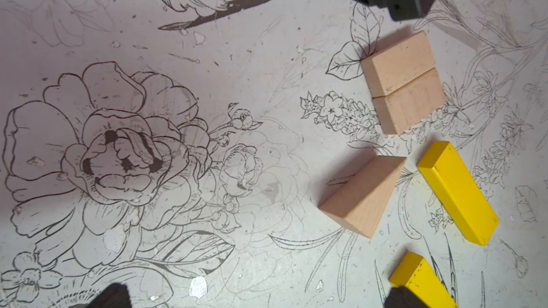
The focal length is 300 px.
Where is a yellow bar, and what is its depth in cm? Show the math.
Position in the image: (443, 169)
Opposite edges: (429, 147), (489, 238)
Span in pixels = sqrt((489 - 429)^2 + (238 - 147)^2) = 109 px
True span ≈ 9.6 cm
Depth = focal length * true span / span in pixels = 300 * 9.6 / 109 = 26.4 cm
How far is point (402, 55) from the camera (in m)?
0.228
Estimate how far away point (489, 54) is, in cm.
28.9
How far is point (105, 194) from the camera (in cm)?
16.5
